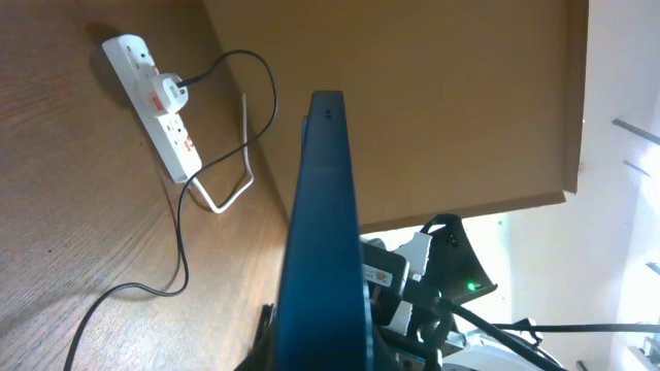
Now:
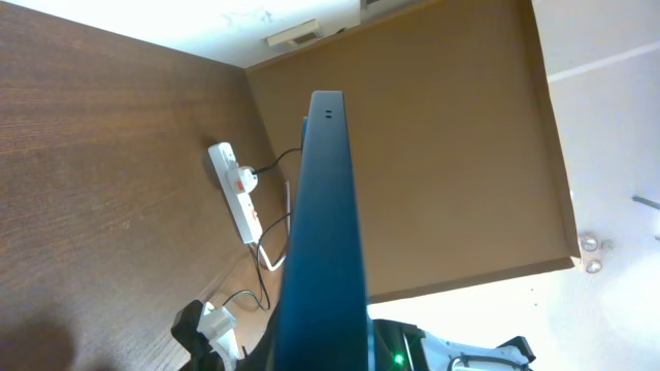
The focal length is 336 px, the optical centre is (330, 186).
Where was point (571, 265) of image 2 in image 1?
[563, 200]
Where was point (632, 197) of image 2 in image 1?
[613, 120]
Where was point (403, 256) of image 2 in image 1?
[381, 186]
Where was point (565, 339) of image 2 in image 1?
[522, 253]
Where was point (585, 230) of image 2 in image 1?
hidden
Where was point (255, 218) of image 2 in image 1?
[189, 149]
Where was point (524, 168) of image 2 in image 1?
[535, 88]
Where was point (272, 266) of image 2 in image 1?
[219, 207]
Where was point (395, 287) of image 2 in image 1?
[370, 218]
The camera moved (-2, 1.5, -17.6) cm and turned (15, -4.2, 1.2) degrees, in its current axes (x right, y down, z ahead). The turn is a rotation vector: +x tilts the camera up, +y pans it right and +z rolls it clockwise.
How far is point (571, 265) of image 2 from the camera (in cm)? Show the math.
Same point in image 1: (563, 200)
Lens distortion: small
Without the rotation = (563, 200) rotated by (-15, 4.2, -1.2) degrees = (615, 289)
Parallax in x = 615 - 571 = 44 px
Pixels from centre = 615 - 330 = 285 px
Depth = (focal length · move right - pixels from centre · move ahead) / parallax = (336 · (-2) - 285 · (-17.6)) / 44 = (-672 - (-5016)) / 44 = 4344 / 44 = 98.7 cm
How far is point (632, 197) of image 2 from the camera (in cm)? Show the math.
Same point in image 1: (613, 120)
Lens distortion: small
Without the rotation = (613, 120) rotated by (-15, 4.2, -1.2) degrees = (651, 201)
Parallax in x = 651 - 632 = 19 px
Pixels from centre = 651 - 330 = 321 px
Depth = (focal length · move right - pixels from centre · move ahead) / parallax = (336 · (-2) - 321 · (-17.6)) / 19 = (-672 - (-5649.6)) / 19 = 4977.6 / 19 = 262.0 cm
